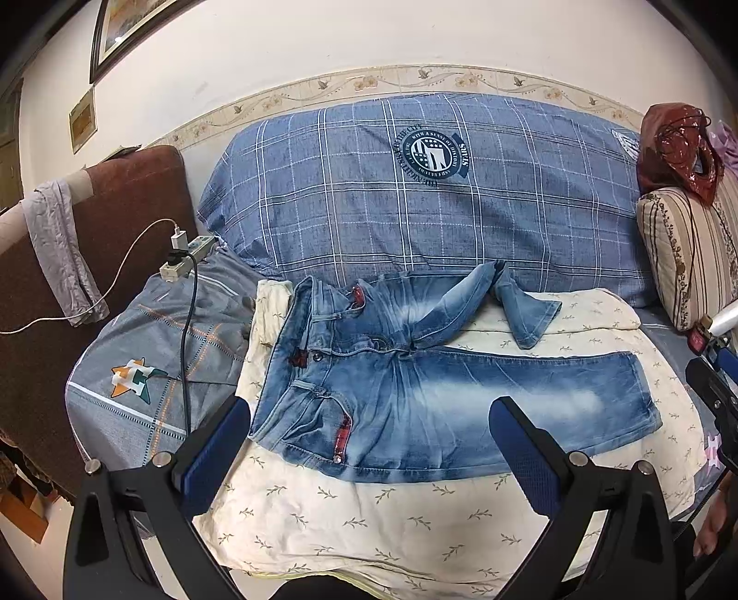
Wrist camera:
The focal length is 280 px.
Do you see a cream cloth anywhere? Yes.
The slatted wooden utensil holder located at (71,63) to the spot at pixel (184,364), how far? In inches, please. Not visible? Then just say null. null
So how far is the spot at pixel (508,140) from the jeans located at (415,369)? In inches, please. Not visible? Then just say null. 20.5 in.
